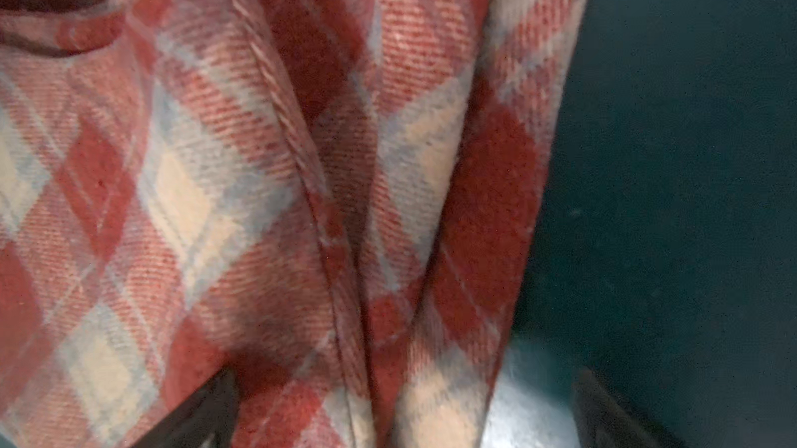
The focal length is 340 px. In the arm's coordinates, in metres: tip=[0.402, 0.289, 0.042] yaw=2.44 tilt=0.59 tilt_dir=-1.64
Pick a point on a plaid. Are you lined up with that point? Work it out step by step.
Plaid: at (231, 135)
Going straight down, the gripper lands at: (409, 369)
Gap right in the image ≈ -0.034 m
Gap up in the image ≈ 0.065 m
Image right, in the arm's axes = (cos(yaw), sin(yaw)) = (cos(2.44), sin(2.44)) = (-0.764, 0.645)
Image up, in the arm's axes = (-sin(yaw), cos(yaw)) = (-0.645, -0.764)
Move = gap right × image right + gap up × image up = -0.034 × (-0.764, 0.645) + 0.065 × (-0.645, -0.764) = (-0.016, -0.072) m
Target = tip + move = (0.402, 0.289) + (-0.016, -0.072) = (0.386, 0.217) m
Distance to move = √((-0.016)² + (-0.072)²) = 0.074 m
Lined up (within 0.02 m)? 0.074 ≥ 0.02, so no
